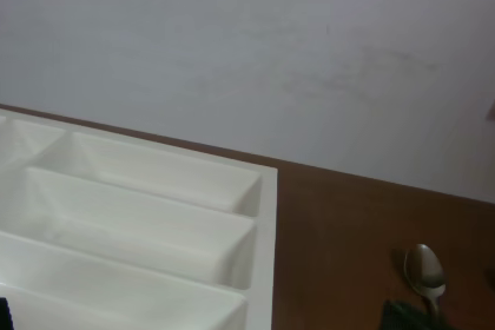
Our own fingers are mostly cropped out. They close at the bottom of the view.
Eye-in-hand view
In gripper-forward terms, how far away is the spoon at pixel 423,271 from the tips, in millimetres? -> Approximately 242 mm
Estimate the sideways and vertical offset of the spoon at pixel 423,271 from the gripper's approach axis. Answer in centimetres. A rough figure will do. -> 24 cm right / 18 cm down
